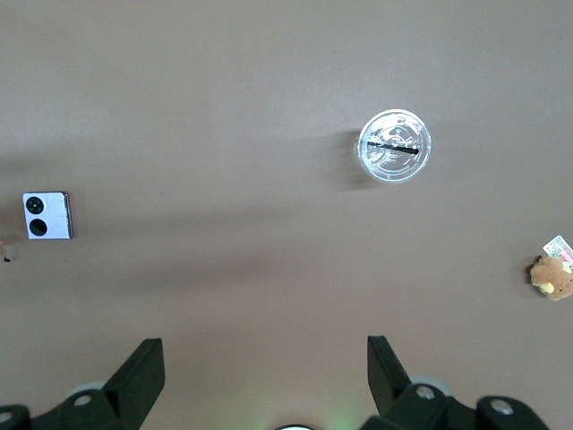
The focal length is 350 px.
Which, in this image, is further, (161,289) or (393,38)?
(161,289)

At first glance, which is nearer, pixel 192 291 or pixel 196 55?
pixel 196 55

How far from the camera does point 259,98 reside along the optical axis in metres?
0.589

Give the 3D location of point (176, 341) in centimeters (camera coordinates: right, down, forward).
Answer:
(-21.8, 24.4, 67.1)

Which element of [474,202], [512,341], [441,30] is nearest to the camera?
[441,30]

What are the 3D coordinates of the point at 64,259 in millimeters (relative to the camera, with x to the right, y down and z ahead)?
(-423, 81, 647)

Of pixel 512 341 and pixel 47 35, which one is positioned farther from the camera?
pixel 512 341

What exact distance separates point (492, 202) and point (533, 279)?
15.9cm

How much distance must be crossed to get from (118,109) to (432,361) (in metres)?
0.741

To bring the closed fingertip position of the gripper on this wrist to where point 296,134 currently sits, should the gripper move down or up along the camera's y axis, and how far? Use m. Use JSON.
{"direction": "up", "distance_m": 0.200}

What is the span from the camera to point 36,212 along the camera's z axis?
0.616 meters

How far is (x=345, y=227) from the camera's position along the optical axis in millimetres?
623

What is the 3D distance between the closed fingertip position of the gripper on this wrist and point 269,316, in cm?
51.0

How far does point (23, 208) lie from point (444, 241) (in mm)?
772

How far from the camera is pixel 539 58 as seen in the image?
22.28 inches

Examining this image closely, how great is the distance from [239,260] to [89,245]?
0.281 meters

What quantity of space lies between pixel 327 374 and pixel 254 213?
0.347 meters

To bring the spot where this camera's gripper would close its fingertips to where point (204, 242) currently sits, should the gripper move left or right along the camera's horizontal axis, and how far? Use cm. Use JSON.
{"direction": "left", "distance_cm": 14.3}

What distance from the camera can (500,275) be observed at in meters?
0.631

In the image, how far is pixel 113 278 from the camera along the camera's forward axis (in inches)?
25.64

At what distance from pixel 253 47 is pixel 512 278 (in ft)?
2.020

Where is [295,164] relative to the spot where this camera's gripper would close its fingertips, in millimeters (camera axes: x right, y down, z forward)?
(22, -151, 443)

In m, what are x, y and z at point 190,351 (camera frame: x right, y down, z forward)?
(-0.192, 0.264, 0.673)

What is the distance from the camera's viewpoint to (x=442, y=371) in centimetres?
66.7

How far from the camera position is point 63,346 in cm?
67.9

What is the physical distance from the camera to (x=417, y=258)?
62.9 centimetres

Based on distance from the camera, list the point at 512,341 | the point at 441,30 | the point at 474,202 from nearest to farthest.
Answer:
the point at 441,30 < the point at 474,202 < the point at 512,341
